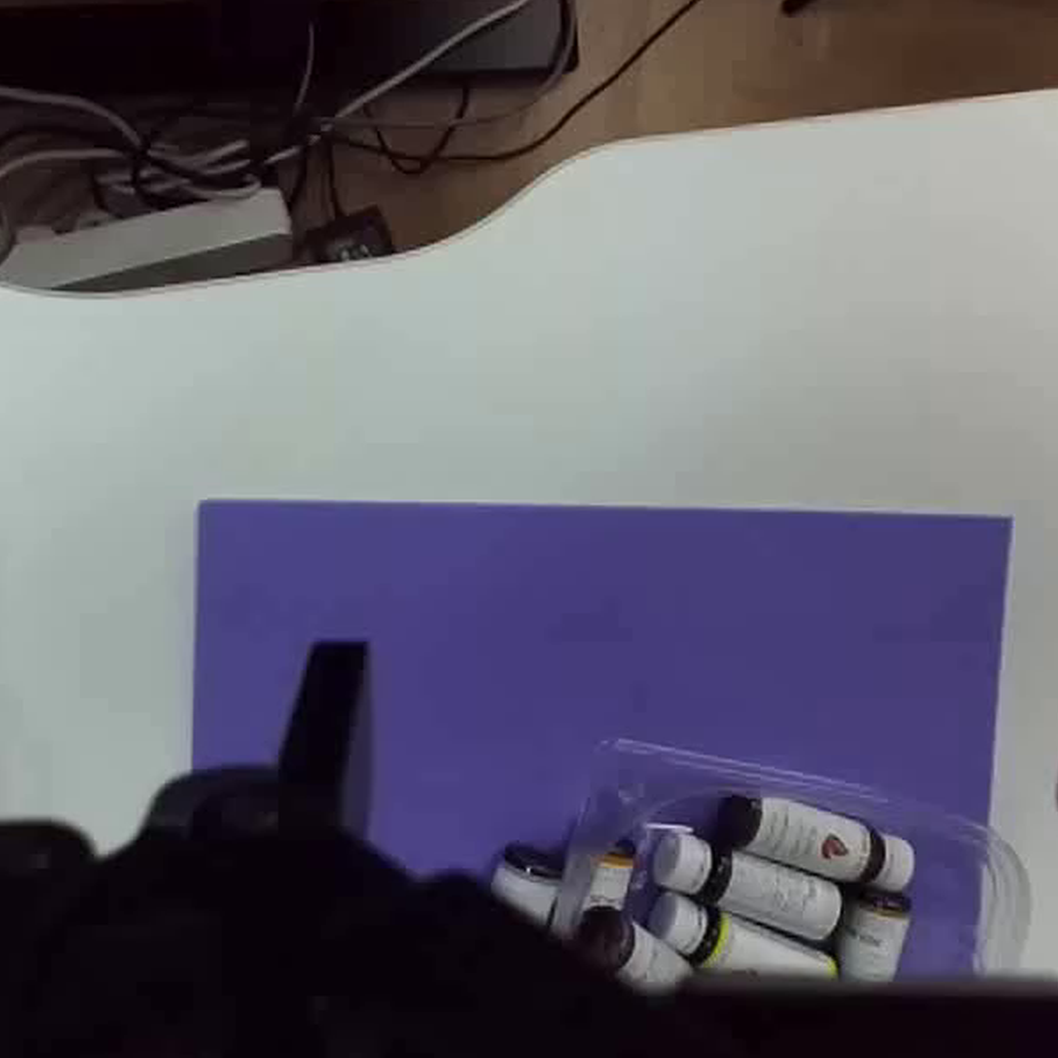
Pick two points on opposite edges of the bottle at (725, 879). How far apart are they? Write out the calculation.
Real size ≈ 7.8 cm
Opposite edges: (655, 856), (838, 917)
Apparent size = √((838 - 655)² + (917 - 856)²) = 193 px
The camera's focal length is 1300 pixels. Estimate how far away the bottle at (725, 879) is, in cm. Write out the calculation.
Depth = focal length × real size / apparent size = 1300 × 7.8 / 193 = 52.5 cm
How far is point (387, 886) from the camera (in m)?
0.098
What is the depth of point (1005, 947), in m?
0.541
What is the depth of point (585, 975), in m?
0.088
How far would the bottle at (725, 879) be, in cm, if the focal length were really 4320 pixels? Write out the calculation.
Depth = focal length × real size / apparent size = 4320 × 7.8 / 193 = 174.6 cm
